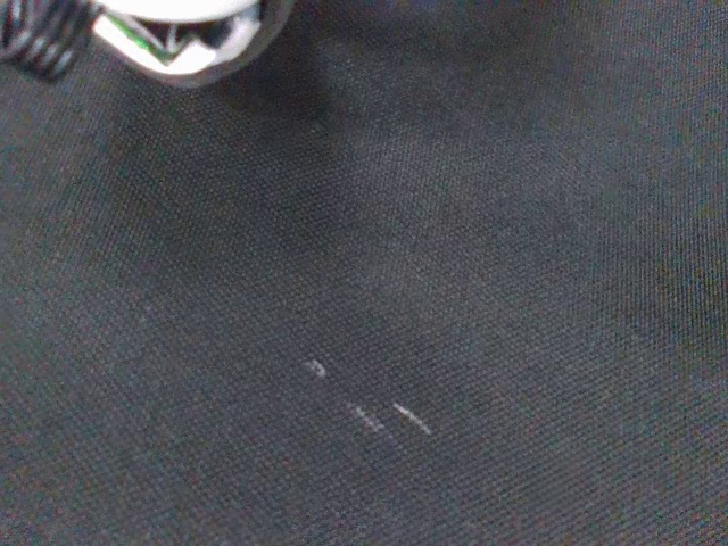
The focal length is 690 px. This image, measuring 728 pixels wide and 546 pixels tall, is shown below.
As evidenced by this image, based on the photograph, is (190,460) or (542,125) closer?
(190,460)

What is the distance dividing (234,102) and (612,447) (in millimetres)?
80

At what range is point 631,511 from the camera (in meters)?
0.095

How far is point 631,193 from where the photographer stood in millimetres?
117

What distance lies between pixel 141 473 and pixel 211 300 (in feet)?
0.084

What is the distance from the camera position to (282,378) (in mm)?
99

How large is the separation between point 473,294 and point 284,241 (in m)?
0.030

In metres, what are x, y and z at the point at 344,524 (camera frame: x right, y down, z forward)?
(-0.003, 0.033, 0.091)

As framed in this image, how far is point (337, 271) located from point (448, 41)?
0.164 ft

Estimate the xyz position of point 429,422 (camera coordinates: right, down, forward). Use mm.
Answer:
(9, 21, 98)

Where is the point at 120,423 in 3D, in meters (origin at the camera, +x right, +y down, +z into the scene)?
(-0.033, 0.020, 0.094)

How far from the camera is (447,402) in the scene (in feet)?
0.326

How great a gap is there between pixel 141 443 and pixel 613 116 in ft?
0.307

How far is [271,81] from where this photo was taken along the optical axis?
11.9 cm

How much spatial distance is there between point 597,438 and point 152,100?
0.087 m

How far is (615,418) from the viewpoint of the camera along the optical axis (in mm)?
101

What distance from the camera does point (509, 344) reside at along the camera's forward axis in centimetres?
10.4

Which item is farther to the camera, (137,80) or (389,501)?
(137,80)

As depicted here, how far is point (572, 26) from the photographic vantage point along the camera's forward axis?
130 millimetres

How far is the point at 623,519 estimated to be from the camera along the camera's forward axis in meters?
0.095
